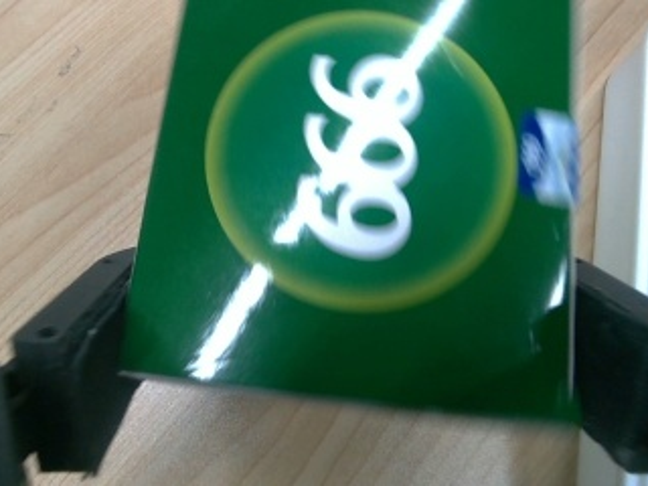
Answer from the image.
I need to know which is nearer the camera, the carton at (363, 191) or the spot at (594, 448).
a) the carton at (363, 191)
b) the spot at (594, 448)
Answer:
a
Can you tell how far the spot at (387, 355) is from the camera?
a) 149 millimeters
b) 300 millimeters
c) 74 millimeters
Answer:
c
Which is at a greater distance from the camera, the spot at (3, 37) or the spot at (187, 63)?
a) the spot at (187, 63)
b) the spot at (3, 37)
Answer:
b
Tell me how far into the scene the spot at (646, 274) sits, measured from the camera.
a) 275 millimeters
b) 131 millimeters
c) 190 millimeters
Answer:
b
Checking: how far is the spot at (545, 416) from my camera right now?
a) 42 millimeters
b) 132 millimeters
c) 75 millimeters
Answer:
c
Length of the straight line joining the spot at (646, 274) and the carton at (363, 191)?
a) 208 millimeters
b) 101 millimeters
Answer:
b
